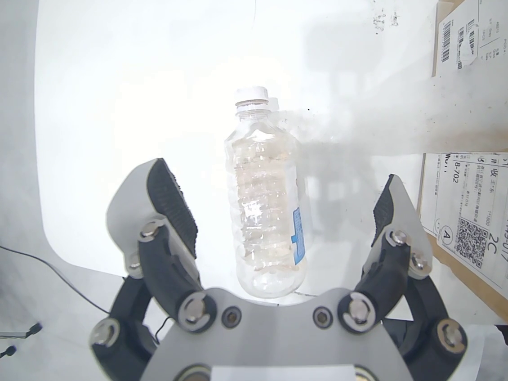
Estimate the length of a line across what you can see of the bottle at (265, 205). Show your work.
Physical size ~ 17.7 cm
Edge pixels: (255, 86), (273, 297)
Size in pixels = sqrt((273 - 255)**2 + (297 - 86)**2) = 212 px
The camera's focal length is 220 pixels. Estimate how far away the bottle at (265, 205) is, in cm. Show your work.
Distance from the camera = focal length * physical size / size in pixels = 220 * 17.7 / 212 = 18.4 cm
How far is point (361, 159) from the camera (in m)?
0.219
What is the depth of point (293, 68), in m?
0.214
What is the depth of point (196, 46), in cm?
22.1
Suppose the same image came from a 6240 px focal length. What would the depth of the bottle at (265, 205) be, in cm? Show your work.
Distance from the camera = focal length * physical size / size in pixels = 6240 * 17.7 / 212 = 521.0 cm
